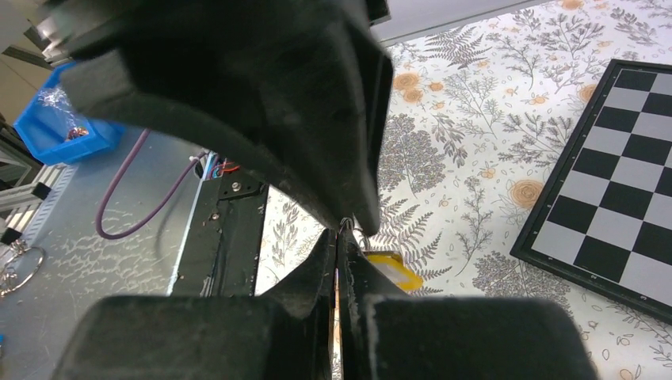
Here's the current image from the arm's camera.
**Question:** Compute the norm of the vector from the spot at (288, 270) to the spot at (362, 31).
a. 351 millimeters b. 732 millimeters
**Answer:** a. 351 millimeters

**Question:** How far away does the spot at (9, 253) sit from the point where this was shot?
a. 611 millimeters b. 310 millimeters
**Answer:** a. 611 millimeters

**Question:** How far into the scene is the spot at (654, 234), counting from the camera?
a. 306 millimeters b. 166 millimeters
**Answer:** a. 306 millimeters

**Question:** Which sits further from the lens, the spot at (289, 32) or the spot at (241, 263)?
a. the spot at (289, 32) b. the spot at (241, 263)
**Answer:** b. the spot at (241, 263)

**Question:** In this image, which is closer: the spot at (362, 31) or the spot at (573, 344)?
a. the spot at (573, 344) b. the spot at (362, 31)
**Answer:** a. the spot at (573, 344)

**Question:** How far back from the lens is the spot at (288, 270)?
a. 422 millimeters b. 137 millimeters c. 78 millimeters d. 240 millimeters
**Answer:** a. 422 millimeters

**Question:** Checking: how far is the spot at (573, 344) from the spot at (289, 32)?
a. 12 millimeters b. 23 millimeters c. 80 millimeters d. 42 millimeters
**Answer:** c. 80 millimeters

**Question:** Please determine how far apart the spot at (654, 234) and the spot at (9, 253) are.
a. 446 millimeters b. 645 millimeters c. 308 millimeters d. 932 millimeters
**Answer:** d. 932 millimeters

